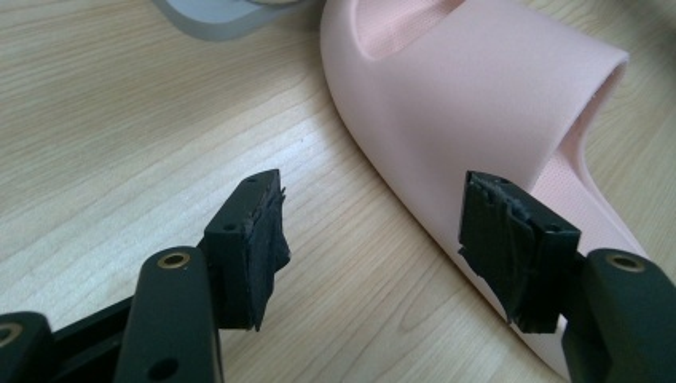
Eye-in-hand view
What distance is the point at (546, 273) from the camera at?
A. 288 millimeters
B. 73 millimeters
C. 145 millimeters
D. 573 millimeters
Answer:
B
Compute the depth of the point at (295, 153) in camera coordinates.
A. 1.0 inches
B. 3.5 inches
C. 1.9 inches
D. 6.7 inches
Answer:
D
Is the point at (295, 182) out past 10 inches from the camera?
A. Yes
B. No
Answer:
B
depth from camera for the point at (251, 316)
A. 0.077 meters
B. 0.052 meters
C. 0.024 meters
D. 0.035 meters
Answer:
A
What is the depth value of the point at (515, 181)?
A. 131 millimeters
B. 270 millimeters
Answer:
A
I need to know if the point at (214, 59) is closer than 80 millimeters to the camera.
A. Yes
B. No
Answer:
B
